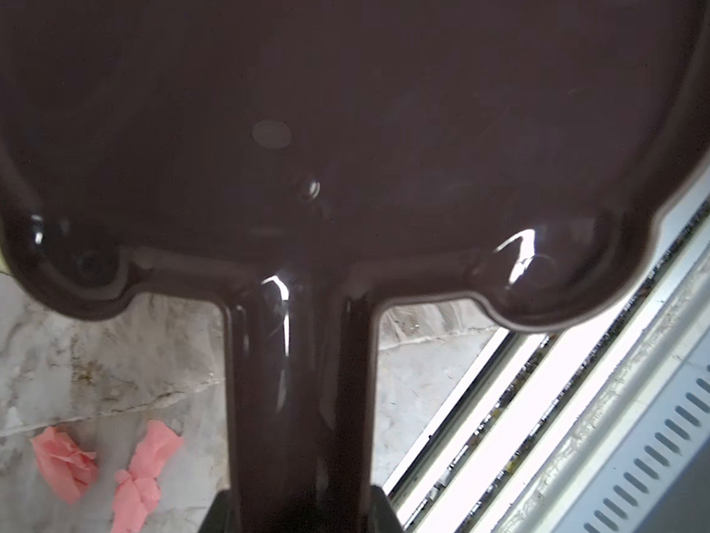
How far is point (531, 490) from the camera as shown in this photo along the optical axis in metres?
0.32

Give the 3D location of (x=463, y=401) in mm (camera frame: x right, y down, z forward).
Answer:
(78, 95, 325)

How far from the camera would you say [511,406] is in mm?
324

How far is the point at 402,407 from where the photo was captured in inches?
12.76

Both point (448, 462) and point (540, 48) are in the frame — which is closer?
point (540, 48)

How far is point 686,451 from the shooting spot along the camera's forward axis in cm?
31.8

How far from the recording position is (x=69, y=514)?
31.8cm

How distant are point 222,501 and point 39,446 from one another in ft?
1.18

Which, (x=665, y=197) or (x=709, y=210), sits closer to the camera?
(x=665, y=197)

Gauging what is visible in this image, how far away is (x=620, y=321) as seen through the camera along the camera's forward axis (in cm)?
33.2

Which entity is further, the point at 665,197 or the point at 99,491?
the point at 99,491

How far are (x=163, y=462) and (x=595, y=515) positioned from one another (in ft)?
1.06

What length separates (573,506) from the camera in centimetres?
31.5

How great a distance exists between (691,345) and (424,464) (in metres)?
0.20

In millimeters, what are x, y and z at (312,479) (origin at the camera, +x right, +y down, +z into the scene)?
(-8, 35, 71)

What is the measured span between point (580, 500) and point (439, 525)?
9.9 centimetres

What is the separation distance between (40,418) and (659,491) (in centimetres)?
48.4

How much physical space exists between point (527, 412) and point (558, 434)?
0.02m

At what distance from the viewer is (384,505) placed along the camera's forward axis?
71 millimetres

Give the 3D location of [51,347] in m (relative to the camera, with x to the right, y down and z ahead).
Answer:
(-0.270, 0.067, 0.331)

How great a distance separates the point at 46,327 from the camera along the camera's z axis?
0.33m
